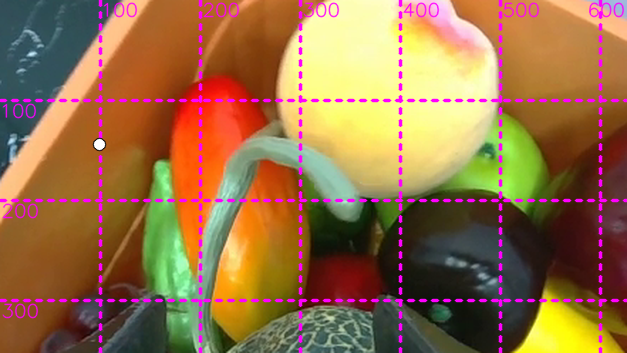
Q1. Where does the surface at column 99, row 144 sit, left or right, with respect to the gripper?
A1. Left

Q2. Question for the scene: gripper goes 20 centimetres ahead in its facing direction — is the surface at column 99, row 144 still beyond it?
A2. No

